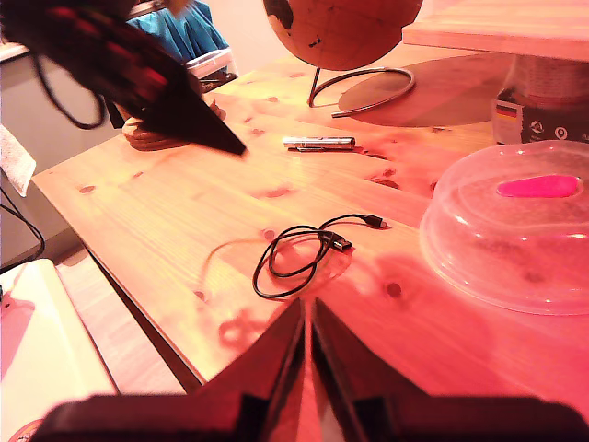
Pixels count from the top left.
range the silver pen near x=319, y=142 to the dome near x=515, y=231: 342 mm.
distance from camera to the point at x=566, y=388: 258 mm.
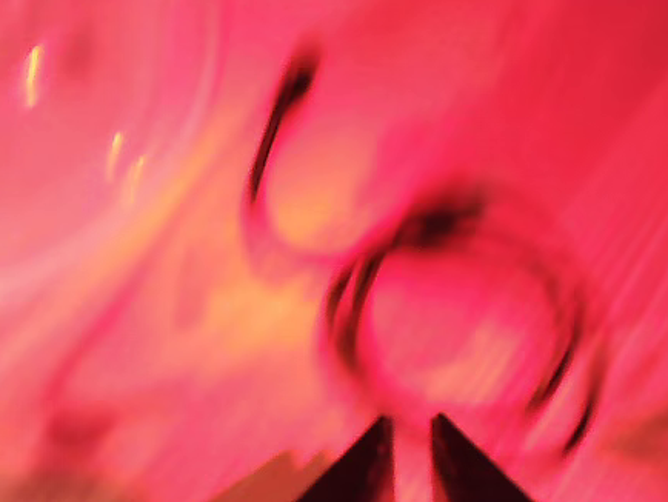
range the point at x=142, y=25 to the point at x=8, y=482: 130 mm.
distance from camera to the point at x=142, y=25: 206 mm.
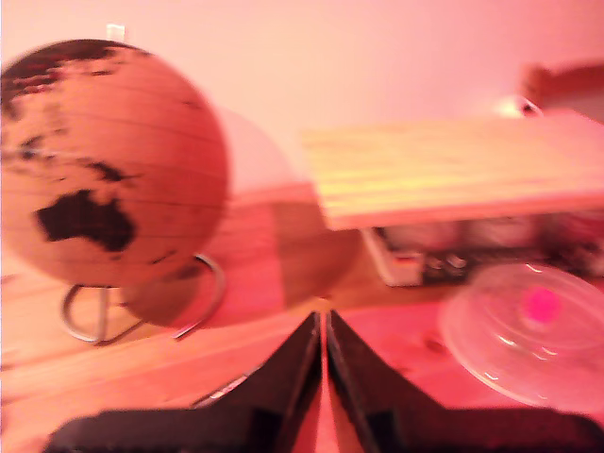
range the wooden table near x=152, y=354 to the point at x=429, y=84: 656 mm.
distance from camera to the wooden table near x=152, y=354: 473 mm.
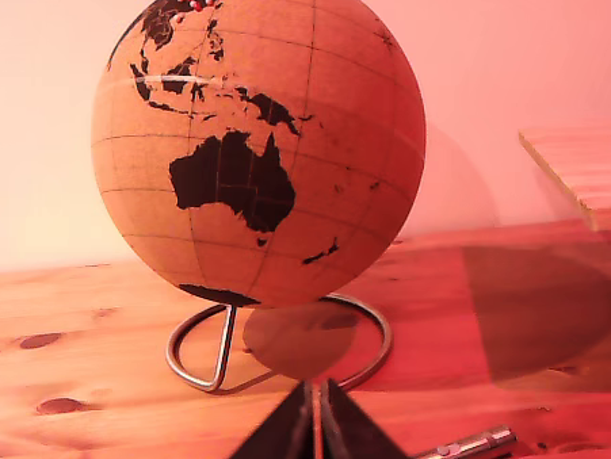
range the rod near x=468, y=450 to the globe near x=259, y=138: 229 mm.
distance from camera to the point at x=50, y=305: 675 mm.
